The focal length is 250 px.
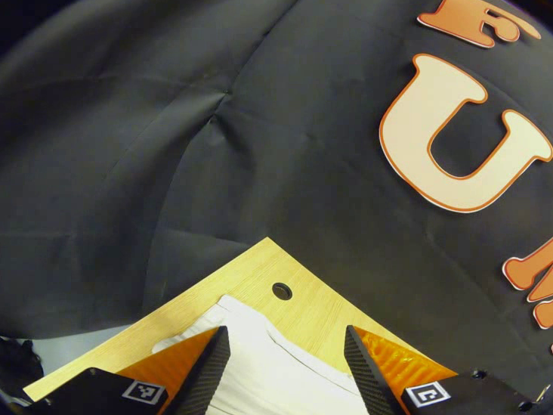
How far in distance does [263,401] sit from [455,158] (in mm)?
651

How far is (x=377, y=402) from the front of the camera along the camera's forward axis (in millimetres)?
63

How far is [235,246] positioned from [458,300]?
618 millimetres

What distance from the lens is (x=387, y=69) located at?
0.394 metres

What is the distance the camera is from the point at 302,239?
61.3cm

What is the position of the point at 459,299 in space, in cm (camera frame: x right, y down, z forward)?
(41.2, 22.3, 38.8)

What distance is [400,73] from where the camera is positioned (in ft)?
1.255

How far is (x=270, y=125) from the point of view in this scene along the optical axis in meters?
0.506

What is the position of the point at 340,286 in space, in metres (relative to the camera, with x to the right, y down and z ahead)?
(0.174, 0.243, 0.606)

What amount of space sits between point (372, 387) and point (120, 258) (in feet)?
2.287

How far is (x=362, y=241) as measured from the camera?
53.0cm

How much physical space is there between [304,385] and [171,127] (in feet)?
2.235

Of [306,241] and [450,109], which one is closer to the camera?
[450,109]

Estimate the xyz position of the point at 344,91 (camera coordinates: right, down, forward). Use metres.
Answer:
(0.139, -0.284, 0.444)

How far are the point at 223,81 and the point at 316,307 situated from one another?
673 millimetres

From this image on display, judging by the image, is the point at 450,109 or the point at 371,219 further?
the point at 371,219

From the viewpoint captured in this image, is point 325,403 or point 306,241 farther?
point 306,241

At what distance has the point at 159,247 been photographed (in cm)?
63.5

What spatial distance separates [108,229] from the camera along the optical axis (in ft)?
1.630

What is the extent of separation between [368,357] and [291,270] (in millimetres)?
599

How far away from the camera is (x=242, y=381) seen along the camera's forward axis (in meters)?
0.344
